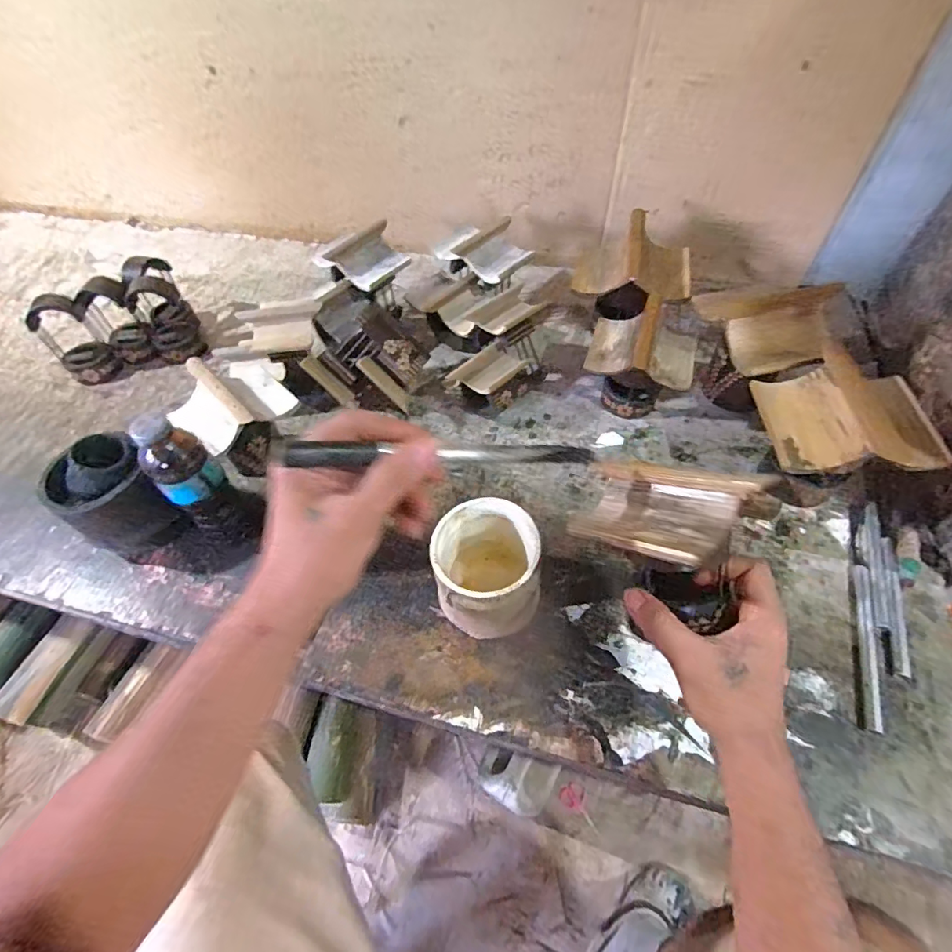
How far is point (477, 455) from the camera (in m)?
0.30
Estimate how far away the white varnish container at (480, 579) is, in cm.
46.5
